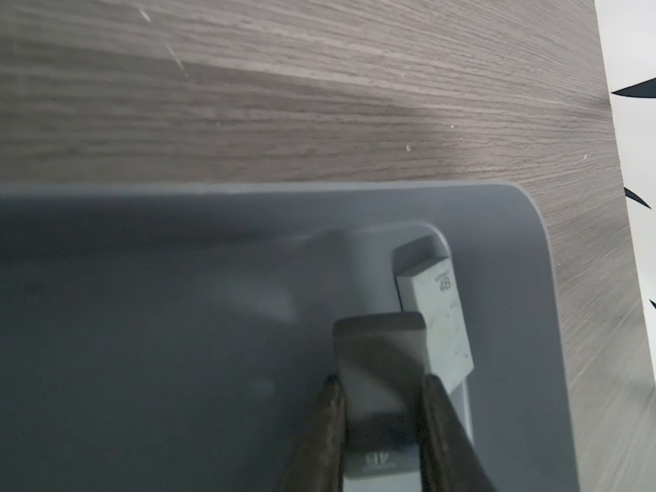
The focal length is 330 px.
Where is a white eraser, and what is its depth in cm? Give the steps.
Position in the image: (427, 287)
Endpoints: (422, 263), (450, 392)
Apparent span = √((450 - 422)² + (392 - 263)²) = 132 px
True span ≈ 4.6 cm
Depth = focal length × true span / apparent span = 330 × 4.6 / 132 = 11.5 cm
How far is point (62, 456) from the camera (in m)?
0.064
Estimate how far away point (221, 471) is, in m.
0.081
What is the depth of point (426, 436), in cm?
7.5
